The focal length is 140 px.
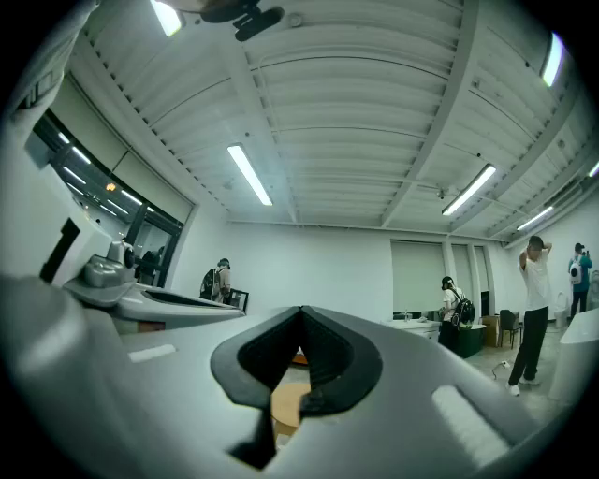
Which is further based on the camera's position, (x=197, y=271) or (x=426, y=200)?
(x=197, y=271)

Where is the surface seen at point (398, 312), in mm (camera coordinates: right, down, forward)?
(1946, 1550, 2298)

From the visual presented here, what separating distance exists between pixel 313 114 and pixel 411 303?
360.3 centimetres

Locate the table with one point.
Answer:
(284, 408)

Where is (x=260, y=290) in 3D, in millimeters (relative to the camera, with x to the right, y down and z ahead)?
(-847, 1132, 2755)

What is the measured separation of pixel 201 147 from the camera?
162.6cm

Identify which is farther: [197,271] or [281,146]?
[197,271]

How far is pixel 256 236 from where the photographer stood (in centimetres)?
329.9

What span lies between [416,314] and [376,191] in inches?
103.66

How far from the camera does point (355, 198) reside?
2371 mm

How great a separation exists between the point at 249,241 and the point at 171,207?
1.855 meters

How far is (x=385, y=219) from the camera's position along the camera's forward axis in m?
2.509

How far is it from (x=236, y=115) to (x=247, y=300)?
3.054 m

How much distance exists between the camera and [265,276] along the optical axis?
2.864 m

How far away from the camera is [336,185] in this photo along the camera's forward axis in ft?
7.038

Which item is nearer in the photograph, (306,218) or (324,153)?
(324,153)

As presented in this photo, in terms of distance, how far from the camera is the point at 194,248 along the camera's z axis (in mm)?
2537

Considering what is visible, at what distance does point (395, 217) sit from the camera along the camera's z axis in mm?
2635
